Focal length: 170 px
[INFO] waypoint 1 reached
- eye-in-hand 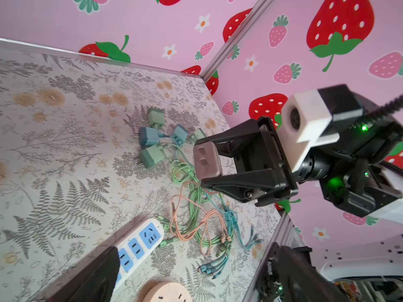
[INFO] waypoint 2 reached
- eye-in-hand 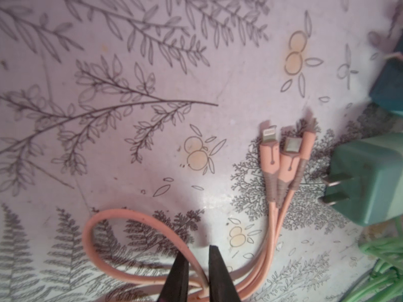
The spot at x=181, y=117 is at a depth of 72 millimetres.
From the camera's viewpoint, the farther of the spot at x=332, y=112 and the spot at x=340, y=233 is the spot at x=340, y=233.
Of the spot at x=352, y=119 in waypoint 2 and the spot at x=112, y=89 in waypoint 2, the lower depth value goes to the spot at x=112, y=89 in waypoint 2.
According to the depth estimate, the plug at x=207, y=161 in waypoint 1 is 188 millimetres from the camera.
